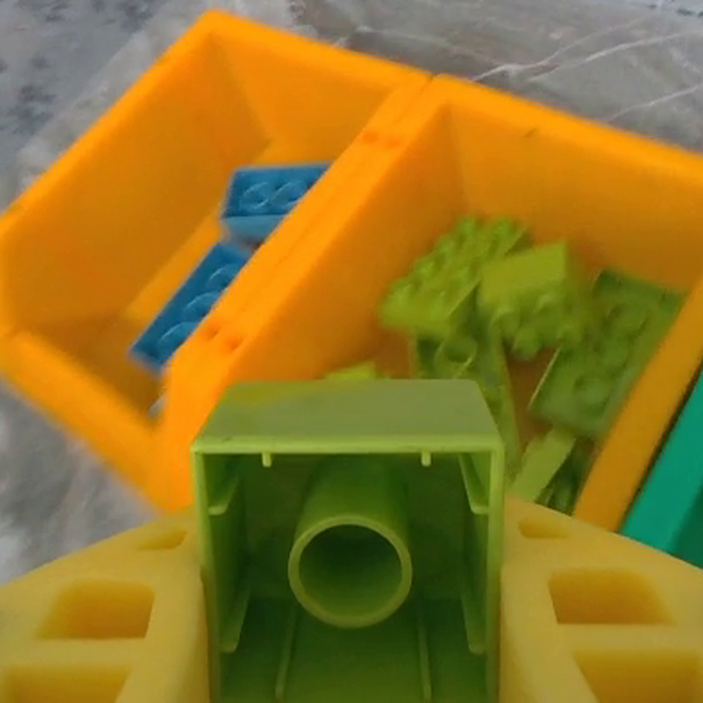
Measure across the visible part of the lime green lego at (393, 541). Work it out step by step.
Physical size ~ 3.0 cm
Edges: (203, 541), (499, 541)
Size in the image = 499 - 203 = 296 px
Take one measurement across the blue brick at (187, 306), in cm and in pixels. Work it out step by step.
Physical size ~ 6.1 cm
Edges: (144, 360), (236, 246)
Size in the image = sqrt((236 - 144)**2 + (360 - 246)**2) = 146 px
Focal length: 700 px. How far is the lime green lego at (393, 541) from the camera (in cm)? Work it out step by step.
Depth = focal length * physical size / size in the image = 700 * 3.0 / 296 = 7.1 cm
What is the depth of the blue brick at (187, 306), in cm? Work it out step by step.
Depth = focal length * physical size / size in the image = 700 * 6.1 / 146 = 29.2 cm
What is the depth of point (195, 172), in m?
0.333
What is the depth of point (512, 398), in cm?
24.3
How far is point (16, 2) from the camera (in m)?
0.462
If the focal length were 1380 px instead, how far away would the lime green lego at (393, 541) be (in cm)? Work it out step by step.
Depth = focal length * physical size / size in the image = 1380 * 3.0 / 296 = 14.0 cm
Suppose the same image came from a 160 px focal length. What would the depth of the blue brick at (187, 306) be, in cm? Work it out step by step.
Depth = focal length * physical size / size in the image = 160 * 6.1 / 146 = 6.7 cm
